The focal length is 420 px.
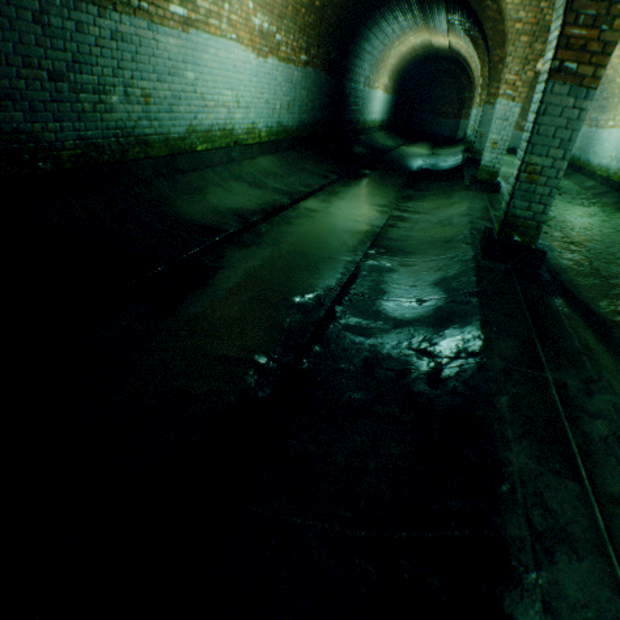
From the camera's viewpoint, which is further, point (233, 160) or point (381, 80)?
point (381, 80)

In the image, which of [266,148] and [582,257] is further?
[266,148]

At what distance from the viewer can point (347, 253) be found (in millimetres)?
5546

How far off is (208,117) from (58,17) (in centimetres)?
286

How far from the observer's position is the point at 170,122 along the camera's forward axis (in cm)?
602

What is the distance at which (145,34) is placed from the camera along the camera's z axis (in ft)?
16.9

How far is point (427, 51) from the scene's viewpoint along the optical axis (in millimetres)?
21965

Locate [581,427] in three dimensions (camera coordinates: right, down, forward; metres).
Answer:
(1.46, 0.63, 2.13)

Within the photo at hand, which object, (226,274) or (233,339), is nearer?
(233,339)

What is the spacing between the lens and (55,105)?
4.35m

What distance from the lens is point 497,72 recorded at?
11683 millimetres

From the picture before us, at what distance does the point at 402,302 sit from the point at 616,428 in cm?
207

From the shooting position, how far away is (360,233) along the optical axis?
6420 mm

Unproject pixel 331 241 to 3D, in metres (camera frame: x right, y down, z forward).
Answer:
(0.33, -0.98, 5.90)

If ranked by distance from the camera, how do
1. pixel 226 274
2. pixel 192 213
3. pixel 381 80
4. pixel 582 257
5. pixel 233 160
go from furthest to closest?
pixel 381 80
pixel 233 160
pixel 582 257
pixel 192 213
pixel 226 274

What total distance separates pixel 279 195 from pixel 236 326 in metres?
4.29

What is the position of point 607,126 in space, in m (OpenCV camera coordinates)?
(11.54, -7.13, 14.95)

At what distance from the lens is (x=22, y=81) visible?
13.1 feet

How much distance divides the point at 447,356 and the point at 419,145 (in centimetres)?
2298

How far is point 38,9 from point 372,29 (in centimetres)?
1241

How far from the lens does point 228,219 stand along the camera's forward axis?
5740 millimetres

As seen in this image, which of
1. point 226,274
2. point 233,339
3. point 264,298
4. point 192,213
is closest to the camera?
point 233,339

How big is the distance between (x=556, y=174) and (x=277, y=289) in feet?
10.1
